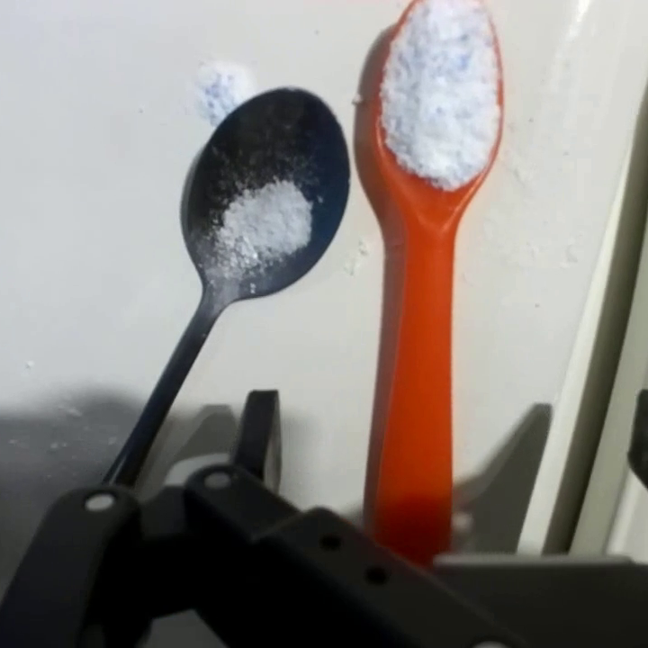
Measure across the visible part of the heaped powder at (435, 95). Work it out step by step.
True size ≈ 3.0 cm
Endpoints: (380, 95), (499, 95)
Size in the image = 499 − 380 = 119 px
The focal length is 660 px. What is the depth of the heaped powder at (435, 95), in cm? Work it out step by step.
Distance from the camera = focal length × true size ÷ size in the image = 660 × 3.0 ÷ 119 = 16.6 cm
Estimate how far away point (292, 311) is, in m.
0.182
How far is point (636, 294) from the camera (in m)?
0.205
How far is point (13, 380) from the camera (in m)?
0.184
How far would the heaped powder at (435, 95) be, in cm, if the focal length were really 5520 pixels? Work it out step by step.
Distance from the camera = focal length × true size ÷ size in the image = 5520 × 3.0 ÷ 119 = 139.2 cm
